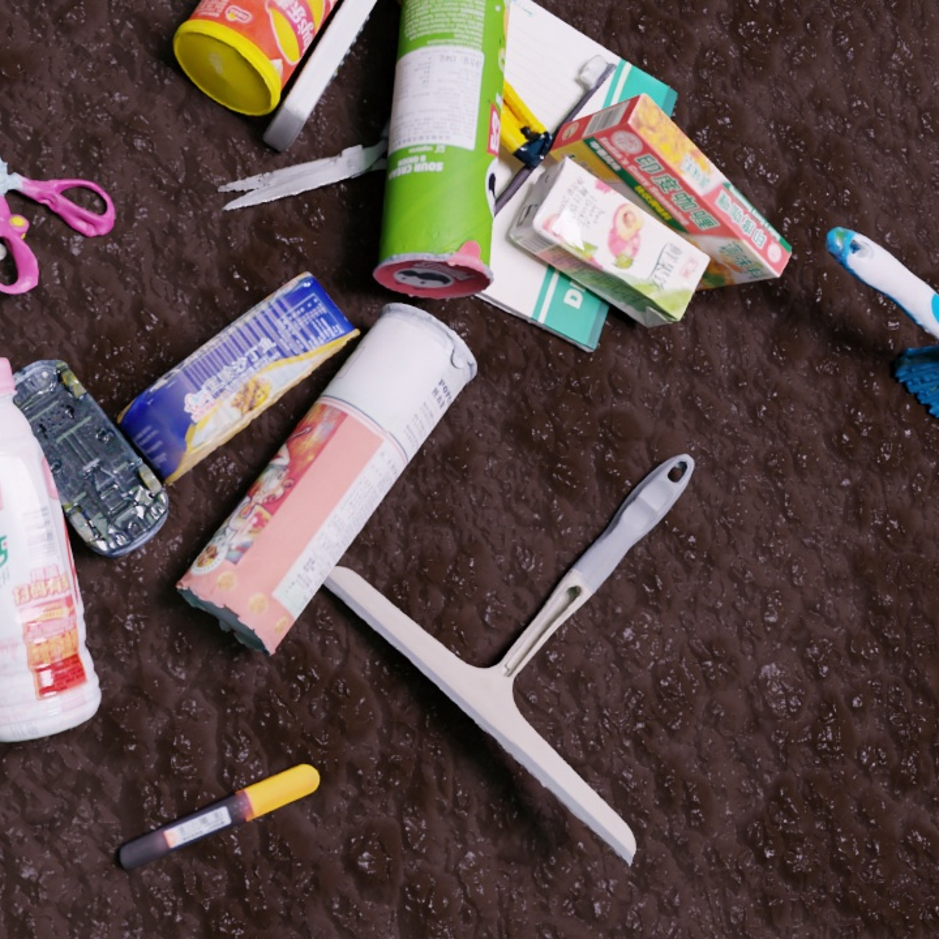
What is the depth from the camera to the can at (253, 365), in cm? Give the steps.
Edge pixels: (140, 452), (330, 301)
Real size across the view ≈ 14.1 cm
Size in the image = √((330 - 140)² + (452 - 301)²) = 243 px
Focal length ≈ 1200 px
Depth = focal length × real size / size in the image = 1200 × 14.1 / 243 = 69.6 cm
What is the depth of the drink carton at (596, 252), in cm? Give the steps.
Edge pixels: (529, 192), (692, 296)
Real size across the view ≈ 12.7 cm
Size in the image = √((692 - 529)² + (296 - 192)²) = 193 px
Depth = focal length × real size / size in the image = 1200 × 12.7 / 193 = 79.0 cm
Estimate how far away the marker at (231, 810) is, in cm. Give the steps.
Edge pixels: (117, 859), (319, 773)
Real size across the view ≈ 12.8 cm
Size in the image = √((319 - 117)² + (859 - 773)²) = 220 px
Depth = focal length × real size / size in the image = 1200 × 12.8 / 220 = 69.8 cm
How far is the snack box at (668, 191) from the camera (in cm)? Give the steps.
Edge pixels: (586, 115), (774, 278)
Real size across the view ≈ 16.4 cm
Size in the image = √((774 - 586)² + (278 - 115)²) = 249 px
Depth = focal length × real size / size in the image = 1200 × 16.4 / 249 = 79.0 cm
